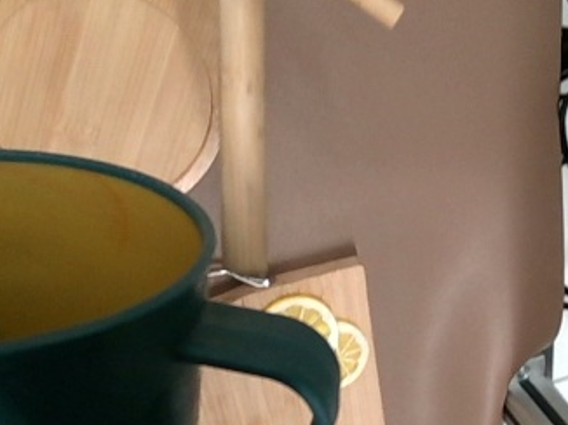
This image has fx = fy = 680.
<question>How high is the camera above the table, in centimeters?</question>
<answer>Around 40.5 cm.</answer>
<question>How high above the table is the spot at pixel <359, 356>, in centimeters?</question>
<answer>Around 2.2 cm.</answer>
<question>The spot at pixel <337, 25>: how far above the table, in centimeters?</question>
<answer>Around 0.0 cm.</answer>
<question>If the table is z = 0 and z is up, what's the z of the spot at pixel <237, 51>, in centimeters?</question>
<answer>Around 21.2 cm.</answer>
